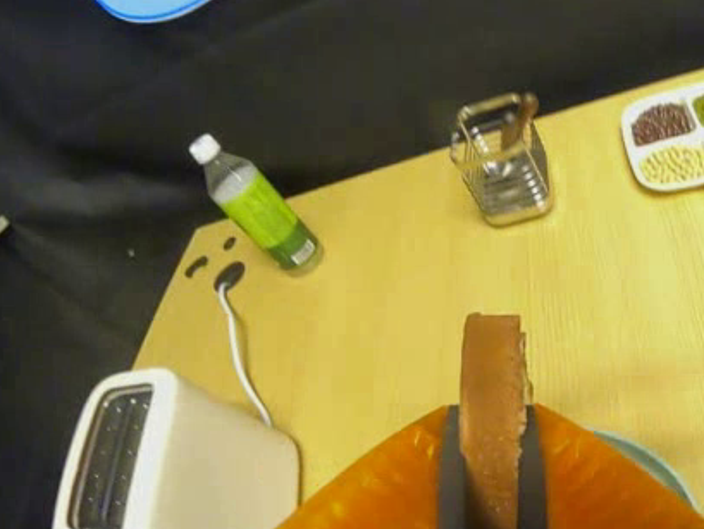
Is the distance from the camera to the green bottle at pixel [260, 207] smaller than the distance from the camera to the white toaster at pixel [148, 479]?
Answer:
No.
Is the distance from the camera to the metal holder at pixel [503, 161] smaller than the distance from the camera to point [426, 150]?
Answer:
Yes.
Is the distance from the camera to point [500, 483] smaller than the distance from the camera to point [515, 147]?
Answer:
Yes.
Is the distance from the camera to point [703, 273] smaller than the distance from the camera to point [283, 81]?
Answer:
Yes.
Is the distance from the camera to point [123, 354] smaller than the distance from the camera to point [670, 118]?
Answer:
No.
